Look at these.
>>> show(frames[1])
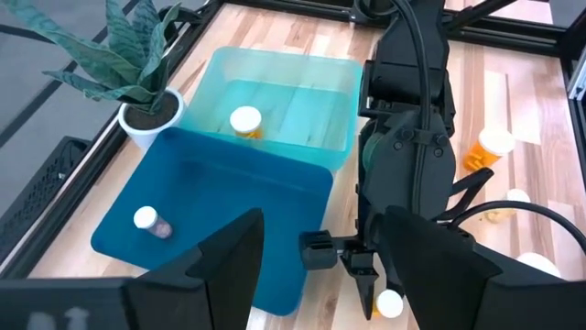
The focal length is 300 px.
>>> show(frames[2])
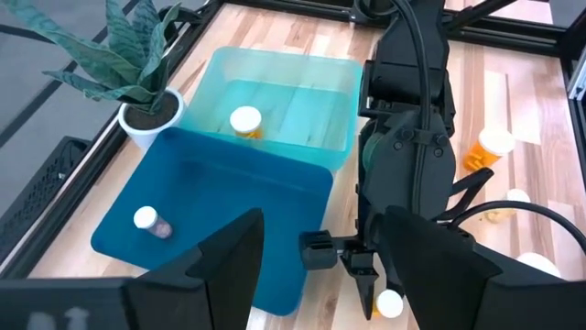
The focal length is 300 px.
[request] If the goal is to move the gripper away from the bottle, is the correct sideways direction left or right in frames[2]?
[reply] right
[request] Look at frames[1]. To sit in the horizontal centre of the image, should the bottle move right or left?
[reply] right
